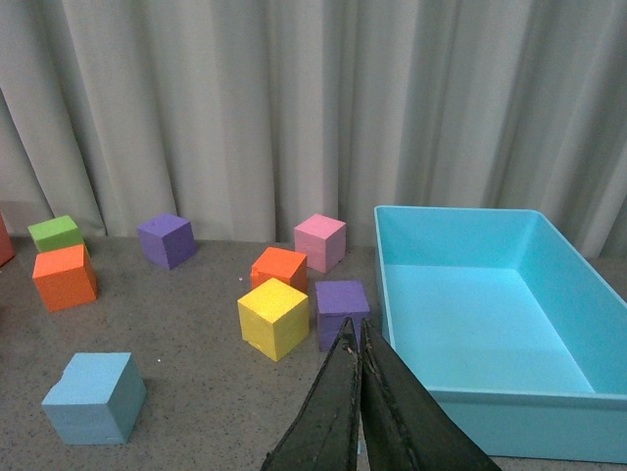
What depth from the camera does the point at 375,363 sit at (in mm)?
80

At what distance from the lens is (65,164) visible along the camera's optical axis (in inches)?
24.84

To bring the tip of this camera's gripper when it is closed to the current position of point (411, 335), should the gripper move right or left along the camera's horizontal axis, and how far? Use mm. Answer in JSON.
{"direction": "right", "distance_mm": 114}

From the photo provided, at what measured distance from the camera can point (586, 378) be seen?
0.426m

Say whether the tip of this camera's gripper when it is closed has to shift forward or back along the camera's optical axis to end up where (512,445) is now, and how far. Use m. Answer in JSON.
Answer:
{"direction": "forward", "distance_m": 0.234}

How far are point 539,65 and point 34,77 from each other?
738mm

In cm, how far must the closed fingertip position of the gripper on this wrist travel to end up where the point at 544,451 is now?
34.7

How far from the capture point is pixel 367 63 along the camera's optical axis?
57.5cm

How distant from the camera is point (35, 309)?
538 millimetres

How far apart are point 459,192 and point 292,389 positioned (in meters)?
0.426

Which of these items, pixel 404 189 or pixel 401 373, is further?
pixel 404 189

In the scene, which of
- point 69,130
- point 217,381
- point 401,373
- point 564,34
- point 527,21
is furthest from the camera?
point 69,130

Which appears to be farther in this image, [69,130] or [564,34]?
[69,130]

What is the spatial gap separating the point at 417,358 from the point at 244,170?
1.244ft

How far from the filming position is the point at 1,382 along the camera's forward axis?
16.98 inches

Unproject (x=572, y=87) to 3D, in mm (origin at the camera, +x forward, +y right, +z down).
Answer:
(555, 372, -219)

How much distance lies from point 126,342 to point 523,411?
43.5cm

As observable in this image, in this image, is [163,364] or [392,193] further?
[392,193]

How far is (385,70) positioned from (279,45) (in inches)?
6.21

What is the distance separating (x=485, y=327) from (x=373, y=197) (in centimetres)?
28.1

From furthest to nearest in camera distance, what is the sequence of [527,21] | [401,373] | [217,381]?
[527,21] → [217,381] → [401,373]

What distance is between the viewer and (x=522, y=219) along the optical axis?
22.25 inches

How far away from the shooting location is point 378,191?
2.171ft

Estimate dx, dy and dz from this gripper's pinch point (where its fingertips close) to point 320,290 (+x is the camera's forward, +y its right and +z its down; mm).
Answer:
(365, 0, 38)

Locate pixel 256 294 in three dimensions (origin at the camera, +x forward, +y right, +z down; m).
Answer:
(0.456, -0.067, 0.064)

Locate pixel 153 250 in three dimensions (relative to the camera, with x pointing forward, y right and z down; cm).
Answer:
(62.2, -25.7, 1.7)

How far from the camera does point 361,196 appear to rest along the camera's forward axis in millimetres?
681
